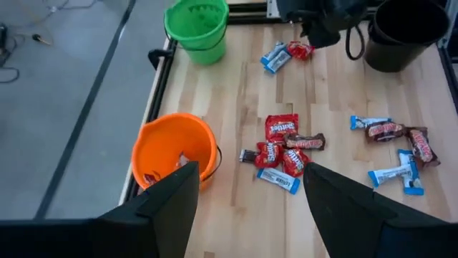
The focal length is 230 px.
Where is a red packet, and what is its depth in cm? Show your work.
Pixel: (282, 124)
Edges: (265, 128), (297, 128)
Span in pixels = 297 - 265 = 32 px
True span: about 7.7 cm
Depth = focal length * true span / span in pixels = 230 * 7.7 / 32 = 55.3 cm
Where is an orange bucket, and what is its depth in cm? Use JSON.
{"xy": [179, 133], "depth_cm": 51.5}
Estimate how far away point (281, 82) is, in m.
0.63
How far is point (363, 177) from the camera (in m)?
0.50
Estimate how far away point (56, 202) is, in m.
1.50
